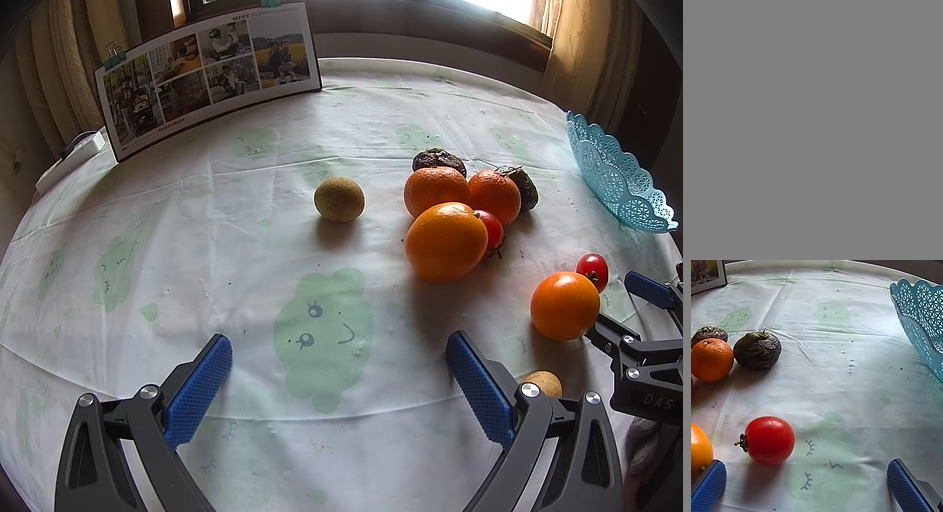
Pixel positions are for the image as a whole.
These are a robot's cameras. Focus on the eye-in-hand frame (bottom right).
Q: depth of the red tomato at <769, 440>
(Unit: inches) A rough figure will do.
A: 4 in, roughly.
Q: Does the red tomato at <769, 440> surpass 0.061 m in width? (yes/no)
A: No
